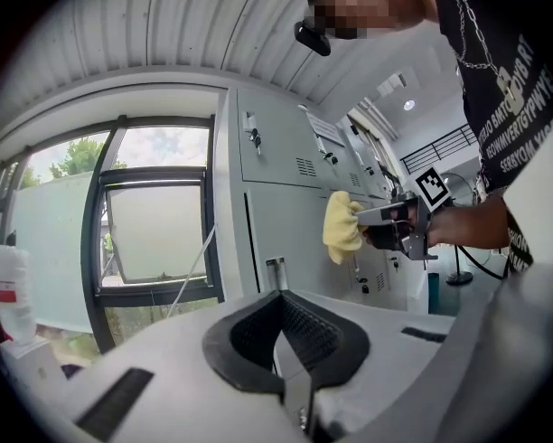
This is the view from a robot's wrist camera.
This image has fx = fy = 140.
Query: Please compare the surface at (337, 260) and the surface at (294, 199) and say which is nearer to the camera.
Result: the surface at (337, 260)
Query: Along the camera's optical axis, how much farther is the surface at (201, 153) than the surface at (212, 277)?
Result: 27.3 centimeters
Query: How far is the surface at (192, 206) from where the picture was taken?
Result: 94.6 centimeters
